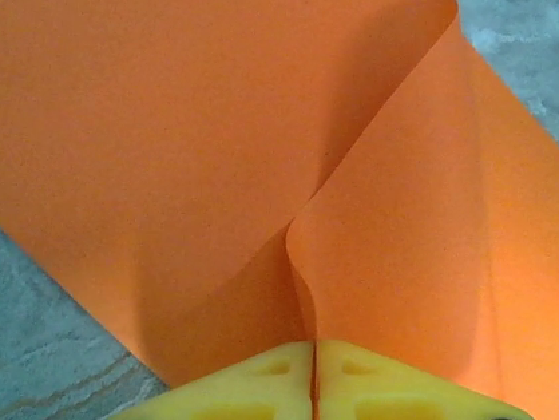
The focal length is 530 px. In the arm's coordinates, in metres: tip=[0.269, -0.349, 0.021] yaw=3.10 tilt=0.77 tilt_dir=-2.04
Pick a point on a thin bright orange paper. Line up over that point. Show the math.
Thin bright orange paper: pixel (240, 127)
Spot straight below the gripper: (304, 367)
Error right in the image ~ -0.014 m
Error up in the image ~ 0.044 m
Image right, in the arm's axes = (cos(yaw), sin(yaw)) = (cos(3.10), sin(3.10)) = (-0.999, 0.042)
Image up, in the arm's axes = (-sin(yaw), cos(yaw)) = (-0.042, -0.999)
Move = error right * image right + error up * image up = -0.014 * (-0.999, 0.042) + 0.044 * (-0.042, -0.999) = (0.012, -0.045) m
Goal = tip + move = (0.269, -0.349) + (0.012, -0.045) = (0.281, -0.394) m
Length of the move = sqrt(0.012**2 + (-0.045)**2) = 0.047 m
Already lined up (within 0.02 m)? 0.047 >= 0.02, so no
